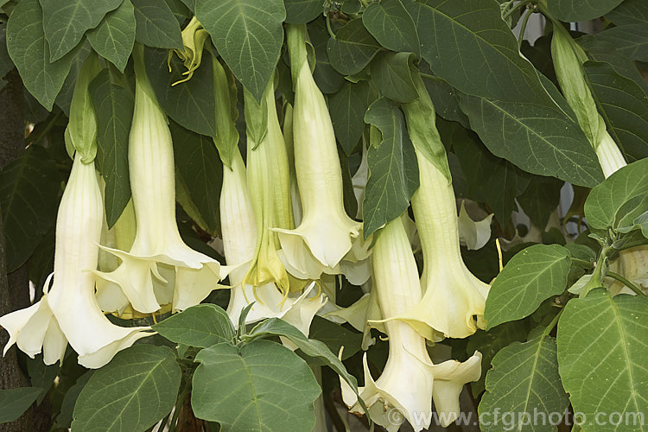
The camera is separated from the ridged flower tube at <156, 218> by 105.8 centimetres.
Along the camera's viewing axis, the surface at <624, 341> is 98.7 centimetres out.
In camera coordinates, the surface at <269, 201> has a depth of 106.9 centimetres.
